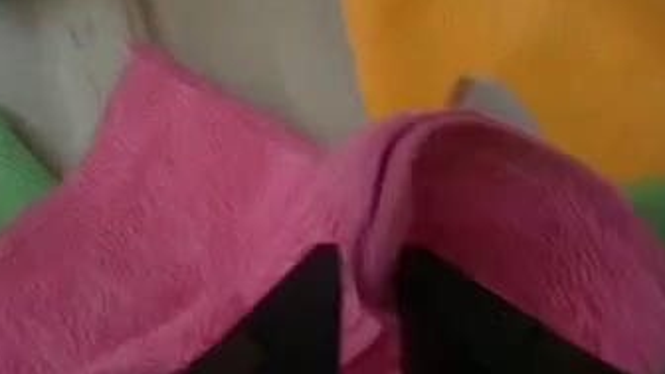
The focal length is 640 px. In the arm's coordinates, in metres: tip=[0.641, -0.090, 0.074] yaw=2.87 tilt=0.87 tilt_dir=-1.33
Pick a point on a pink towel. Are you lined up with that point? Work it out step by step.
Pink towel: pixel (278, 222)
Going straight down, the gripper lands at: (380, 280)
Gap right in the picture ~ -0.054 m
Gap up in the picture ~ 0.031 m
Picture right, in the arm's axes = (cos(yaw), sin(yaw)) = (cos(2.87), sin(2.87)) = (-0.963, 0.268)
Picture up, in the arm's axes = (-sin(yaw), cos(yaw)) = (-0.268, -0.963)
Move = gap right * picture right + gap up * picture up = -0.054 * (-0.963, 0.268) + 0.031 * (-0.268, -0.963) = (0.044, -0.044) m
Target = tip + move = (0.641, -0.090) + (0.044, -0.044) = (0.685, -0.134) m
Length of the move = sqrt(0.044**2 + (-0.044)**2) = 0.062 m
Lined up (within 0.02 m)? 0.062 >= 0.02, so no
